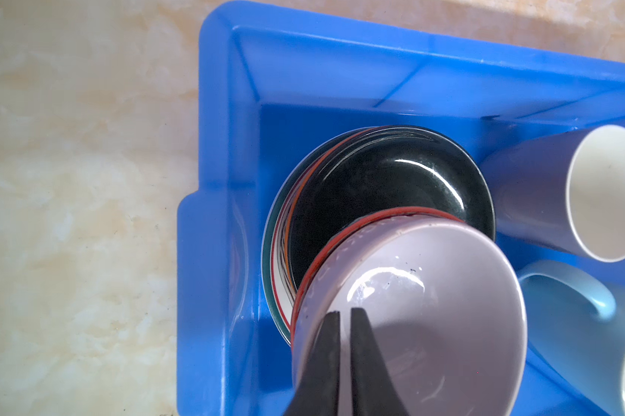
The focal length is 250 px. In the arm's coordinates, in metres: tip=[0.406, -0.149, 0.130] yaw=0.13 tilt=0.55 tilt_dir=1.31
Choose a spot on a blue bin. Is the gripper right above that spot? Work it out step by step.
Blue bin: pixel (497, 92)
Going straight down, the gripper lands at: (305, 255)
Offset right in the picture: about 0.133 m
Offset up in the picture: about 0.118 m
Picture right, in the arm's axes = (cos(yaw), sin(yaw)) = (cos(0.13), sin(0.13)) = (0.992, 0.130)
Picture up, in the arm's axes = (-sin(yaw), cos(yaw)) = (-0.130, 0.992)
Move = offset right * picture right + offset up * picture up = 0.133 * (0.992, 0.130) + 0.118 * (-0.130, 0.992) = (0.117, 0.134) m
Target = tip + move = (0.406, -0.149) + (0.117, 0.134) = (0.523, -0.015) m
Length of the move = sqrt(0.117^2 + 0.134^2) = 0.178 m
Lined up (within 0.02 m)? 0.178 >= 0.02, so no
